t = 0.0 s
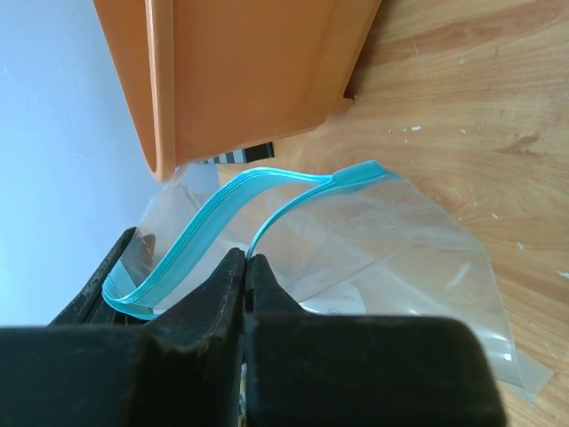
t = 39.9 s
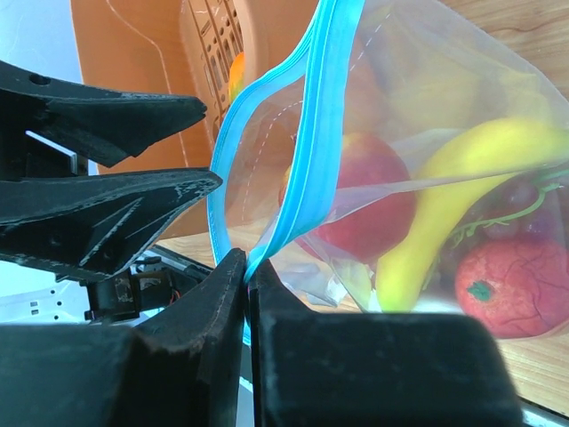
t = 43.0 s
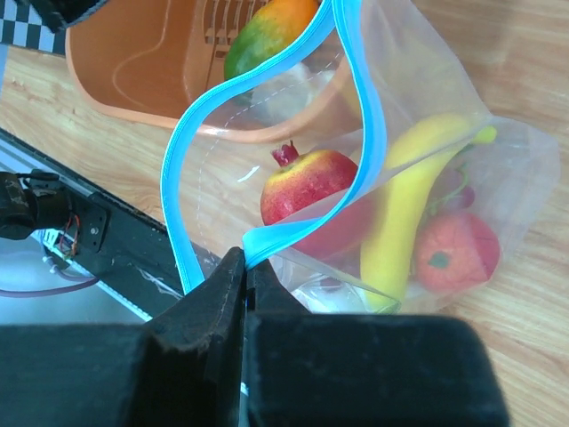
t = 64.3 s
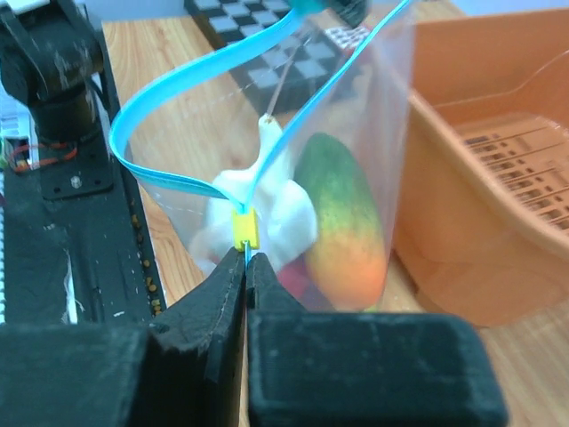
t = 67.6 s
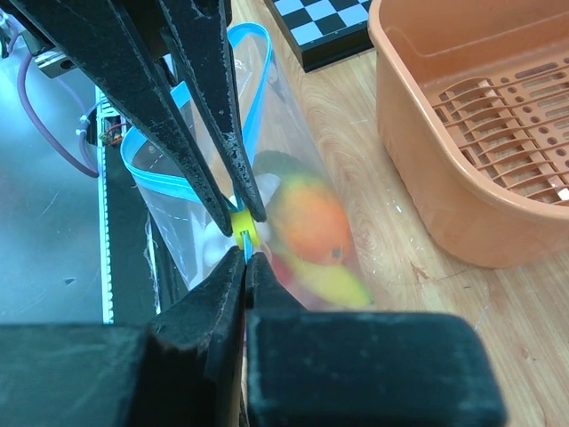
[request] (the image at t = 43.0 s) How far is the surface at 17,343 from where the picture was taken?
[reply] 32 mm
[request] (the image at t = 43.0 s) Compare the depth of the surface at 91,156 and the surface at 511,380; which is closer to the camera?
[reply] The surface at 511,380
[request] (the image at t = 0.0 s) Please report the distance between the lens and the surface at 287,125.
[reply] 295 mm
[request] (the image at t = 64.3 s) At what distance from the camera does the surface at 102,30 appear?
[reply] 578 mm
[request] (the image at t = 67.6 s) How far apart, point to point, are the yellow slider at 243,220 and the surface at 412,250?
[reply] 313 mm
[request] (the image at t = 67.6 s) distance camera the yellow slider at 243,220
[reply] 138 mm
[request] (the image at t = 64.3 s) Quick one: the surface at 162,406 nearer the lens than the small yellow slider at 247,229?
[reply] Yes
